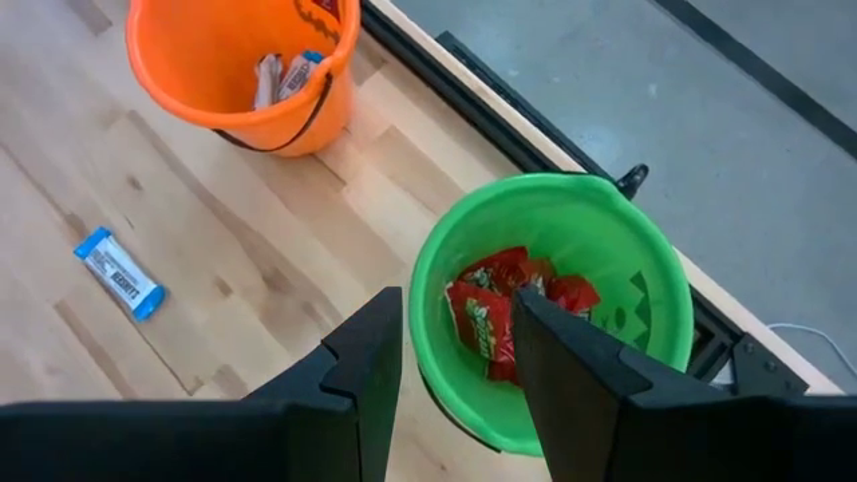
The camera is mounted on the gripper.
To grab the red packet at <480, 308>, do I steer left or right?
right
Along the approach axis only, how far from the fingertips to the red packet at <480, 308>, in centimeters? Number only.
19
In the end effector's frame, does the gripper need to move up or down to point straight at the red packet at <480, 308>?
down
